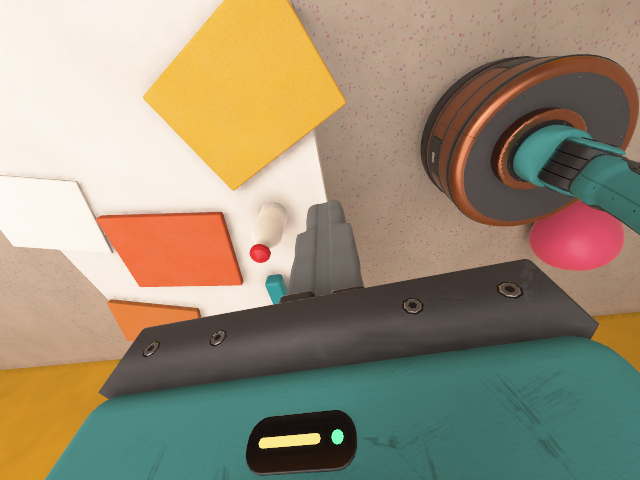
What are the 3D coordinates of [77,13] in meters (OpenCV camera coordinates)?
(-0.418, -0.391, 0.426)

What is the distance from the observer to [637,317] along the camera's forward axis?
6.336 ft

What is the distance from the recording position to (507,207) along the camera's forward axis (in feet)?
3.24

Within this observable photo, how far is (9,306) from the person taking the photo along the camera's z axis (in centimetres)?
209.1

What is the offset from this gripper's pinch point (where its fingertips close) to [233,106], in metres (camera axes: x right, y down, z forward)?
(-0.174, -0.246, 0.331)

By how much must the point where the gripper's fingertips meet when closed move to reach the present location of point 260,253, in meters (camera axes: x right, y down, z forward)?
(-0.122, 0.041, 0.334)

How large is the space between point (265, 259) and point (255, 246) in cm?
3.3

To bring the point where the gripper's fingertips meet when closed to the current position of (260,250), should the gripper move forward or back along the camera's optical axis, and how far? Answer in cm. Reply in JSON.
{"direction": "forward", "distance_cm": 33.4}

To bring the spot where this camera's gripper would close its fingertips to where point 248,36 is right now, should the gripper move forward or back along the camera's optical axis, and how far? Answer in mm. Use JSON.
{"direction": "forward", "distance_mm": 270}

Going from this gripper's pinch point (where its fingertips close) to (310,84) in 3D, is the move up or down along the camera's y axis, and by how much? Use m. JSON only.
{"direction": "up", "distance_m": 0.275}

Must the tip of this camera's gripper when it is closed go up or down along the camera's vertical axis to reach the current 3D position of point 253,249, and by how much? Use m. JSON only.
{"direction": "down", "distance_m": 0.033}

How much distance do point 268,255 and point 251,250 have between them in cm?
3.5

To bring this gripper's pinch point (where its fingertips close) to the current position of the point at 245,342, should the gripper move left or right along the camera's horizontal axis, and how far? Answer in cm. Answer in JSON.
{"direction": "left", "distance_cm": 2.3}

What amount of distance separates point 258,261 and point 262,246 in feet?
0.10

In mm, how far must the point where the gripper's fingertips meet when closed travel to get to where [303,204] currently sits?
481

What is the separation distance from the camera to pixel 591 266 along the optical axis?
126.3cm

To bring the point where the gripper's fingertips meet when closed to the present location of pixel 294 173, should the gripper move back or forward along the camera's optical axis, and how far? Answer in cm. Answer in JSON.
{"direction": "forward", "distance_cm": 42.7}

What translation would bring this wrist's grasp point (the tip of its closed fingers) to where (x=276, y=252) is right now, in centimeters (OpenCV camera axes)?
(-13.0, 5.1, 56.2)

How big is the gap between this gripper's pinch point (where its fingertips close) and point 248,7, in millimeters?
456

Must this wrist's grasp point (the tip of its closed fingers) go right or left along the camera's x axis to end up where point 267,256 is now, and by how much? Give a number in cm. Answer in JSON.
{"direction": "left", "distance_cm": 11.0}
